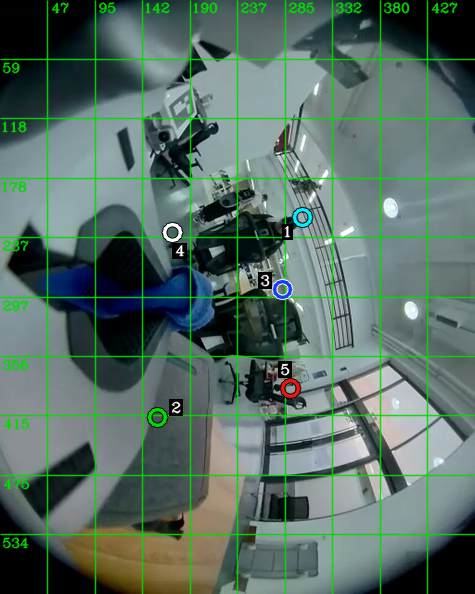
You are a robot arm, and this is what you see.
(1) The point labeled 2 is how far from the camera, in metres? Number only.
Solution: 0.10
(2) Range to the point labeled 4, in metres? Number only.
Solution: 1.78
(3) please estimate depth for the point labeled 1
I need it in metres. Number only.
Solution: 4.07
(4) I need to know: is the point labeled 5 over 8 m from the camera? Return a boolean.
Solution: false
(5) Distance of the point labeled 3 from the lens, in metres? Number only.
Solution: 4.81
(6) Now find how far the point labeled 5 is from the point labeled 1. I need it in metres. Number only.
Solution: 5.59
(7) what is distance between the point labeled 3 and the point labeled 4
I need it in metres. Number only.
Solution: 3.94
